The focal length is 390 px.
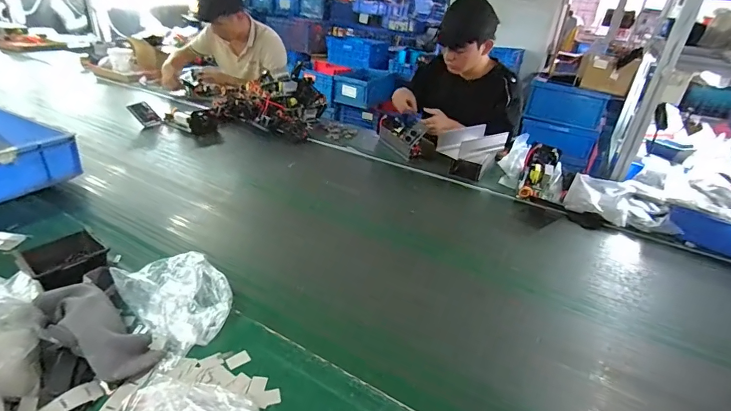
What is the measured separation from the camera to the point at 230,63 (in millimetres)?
2066

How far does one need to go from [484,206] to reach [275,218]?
0.745 m

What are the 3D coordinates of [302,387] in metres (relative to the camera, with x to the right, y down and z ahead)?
(-0.092, 0.267, 0.574)

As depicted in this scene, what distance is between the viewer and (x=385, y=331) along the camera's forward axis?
145.4cm

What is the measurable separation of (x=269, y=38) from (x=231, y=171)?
3.128ft

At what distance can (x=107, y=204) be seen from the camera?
1.192 meters

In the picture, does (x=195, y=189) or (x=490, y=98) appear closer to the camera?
(x=195, y=189)

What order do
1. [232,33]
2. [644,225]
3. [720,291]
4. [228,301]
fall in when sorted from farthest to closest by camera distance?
[232,33] → [720,291] → [644,225] → [228,301]

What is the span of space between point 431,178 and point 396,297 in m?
0.460

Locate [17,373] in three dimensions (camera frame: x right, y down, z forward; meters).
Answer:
(-0.463, 0.224, 0.520)

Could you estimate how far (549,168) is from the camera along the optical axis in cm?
126.0

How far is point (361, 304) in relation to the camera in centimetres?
147.9

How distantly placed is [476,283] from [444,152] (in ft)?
1.536

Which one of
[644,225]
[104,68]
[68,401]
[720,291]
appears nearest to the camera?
[68,401]

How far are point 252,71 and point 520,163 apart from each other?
4.854 feet

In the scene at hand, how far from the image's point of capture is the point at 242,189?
136.6 centimetres

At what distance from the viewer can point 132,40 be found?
95.07 inches

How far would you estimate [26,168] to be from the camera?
96.1 cm

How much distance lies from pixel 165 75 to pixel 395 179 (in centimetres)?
135.4

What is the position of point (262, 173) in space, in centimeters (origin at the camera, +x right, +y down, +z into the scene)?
(-36.6, -11.4, 138.4)

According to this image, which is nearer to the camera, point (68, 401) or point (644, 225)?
point (68, 401)

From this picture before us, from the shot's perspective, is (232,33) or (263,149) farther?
(232,33)

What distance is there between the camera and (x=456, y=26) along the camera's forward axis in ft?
4.477
